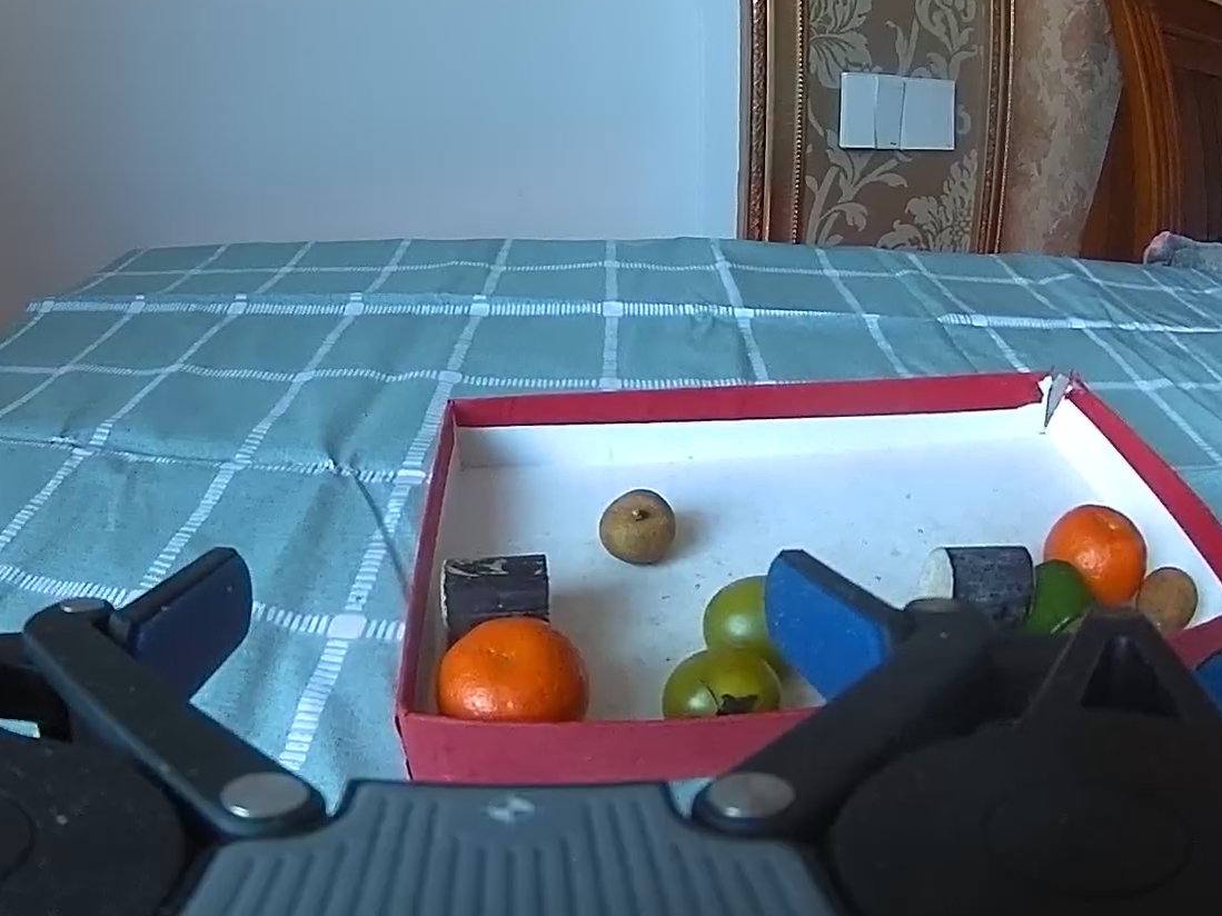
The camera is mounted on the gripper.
### From where the camera stands, is the shallow red box at x=857, y=473 or the small brown round fruit at x=635, y=527 closer?
The small brown round fruit is the nearer one.

### Can you tell whether the small brown round fruit at x=635, y=527 is broader than 2.7in? (yes/no)
No.

